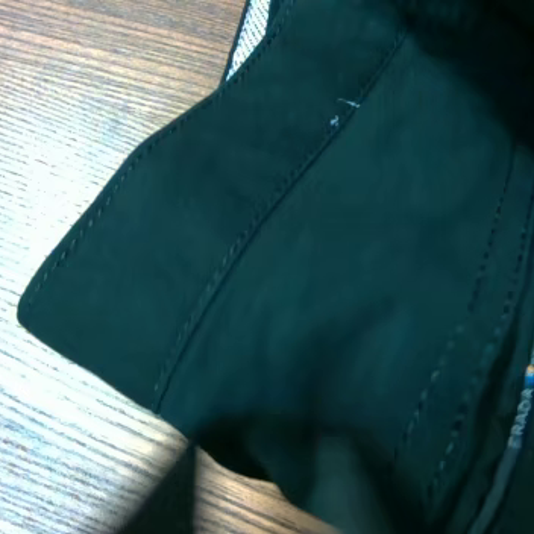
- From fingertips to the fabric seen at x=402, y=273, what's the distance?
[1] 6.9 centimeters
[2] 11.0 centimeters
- 1
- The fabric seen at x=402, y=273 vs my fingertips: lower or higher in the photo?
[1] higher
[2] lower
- 1
